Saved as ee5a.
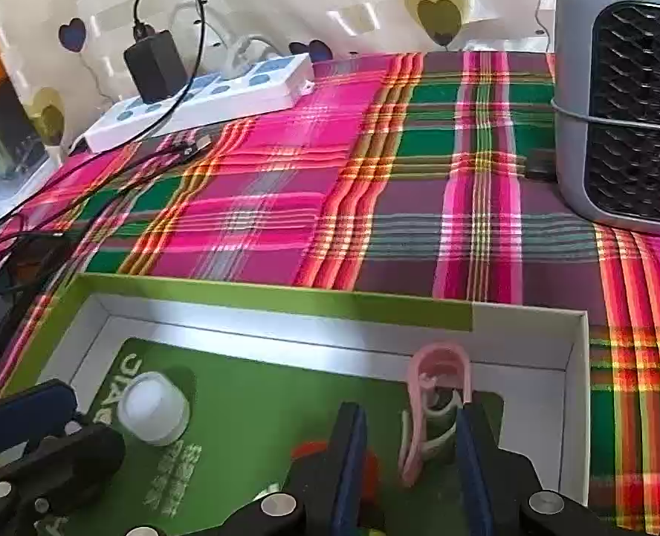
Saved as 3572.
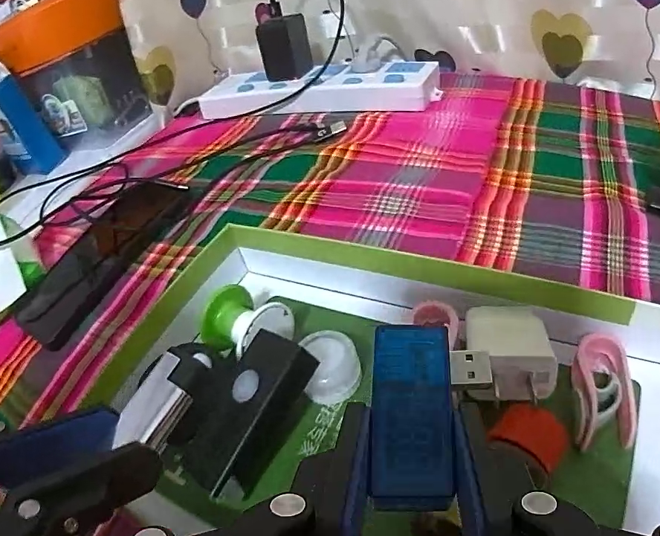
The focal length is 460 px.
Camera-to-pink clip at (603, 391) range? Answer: approx. 0.144 metres
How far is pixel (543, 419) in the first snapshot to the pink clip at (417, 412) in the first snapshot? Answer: approx. 0.046 metres
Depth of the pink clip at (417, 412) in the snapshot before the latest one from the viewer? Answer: approx. 0.137 metres
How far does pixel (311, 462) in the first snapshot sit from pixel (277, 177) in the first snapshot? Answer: approx. 0.226 metres
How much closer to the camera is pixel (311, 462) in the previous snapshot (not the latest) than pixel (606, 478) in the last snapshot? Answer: 0.038 metres
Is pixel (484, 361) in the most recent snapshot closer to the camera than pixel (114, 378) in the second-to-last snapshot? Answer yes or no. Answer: yes
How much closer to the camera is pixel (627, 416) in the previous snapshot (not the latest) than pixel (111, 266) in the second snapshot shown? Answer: 0.160 metres
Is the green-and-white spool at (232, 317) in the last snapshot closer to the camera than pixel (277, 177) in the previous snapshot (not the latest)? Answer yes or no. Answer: yes
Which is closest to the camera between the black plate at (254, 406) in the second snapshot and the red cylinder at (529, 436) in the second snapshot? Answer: the red cylinder
